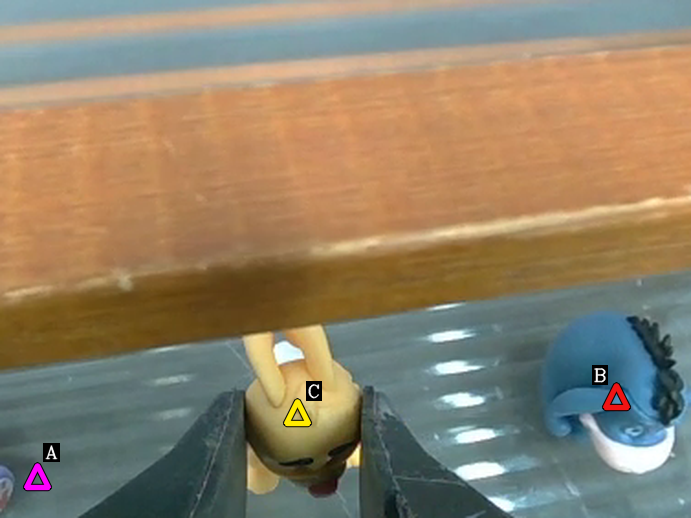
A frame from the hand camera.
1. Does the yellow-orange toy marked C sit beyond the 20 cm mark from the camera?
No.
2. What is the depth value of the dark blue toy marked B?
16.8 cm.
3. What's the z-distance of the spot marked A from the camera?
18.4 cm.
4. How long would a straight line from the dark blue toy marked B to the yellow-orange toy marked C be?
8.1 cm.
